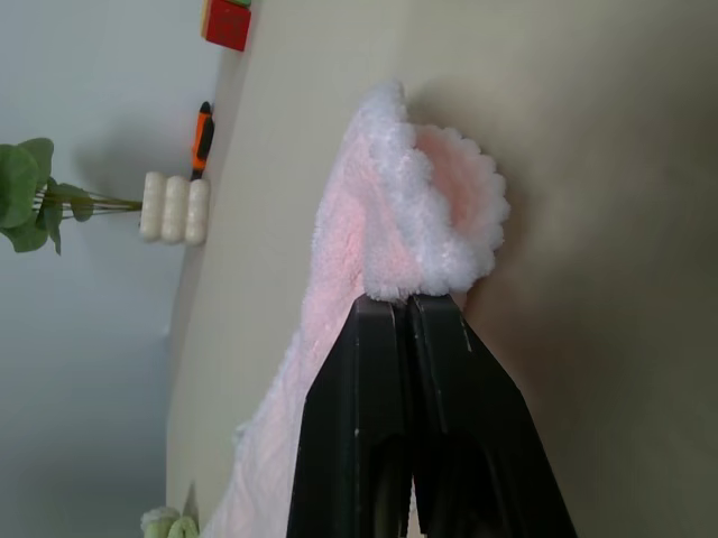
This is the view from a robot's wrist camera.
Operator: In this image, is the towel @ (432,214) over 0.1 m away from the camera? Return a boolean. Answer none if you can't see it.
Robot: false
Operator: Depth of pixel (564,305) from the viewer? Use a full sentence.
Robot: The camera sees pixel (564,305) at a depth of 0.082 m.
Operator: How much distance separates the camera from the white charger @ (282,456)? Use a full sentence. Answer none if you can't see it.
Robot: none
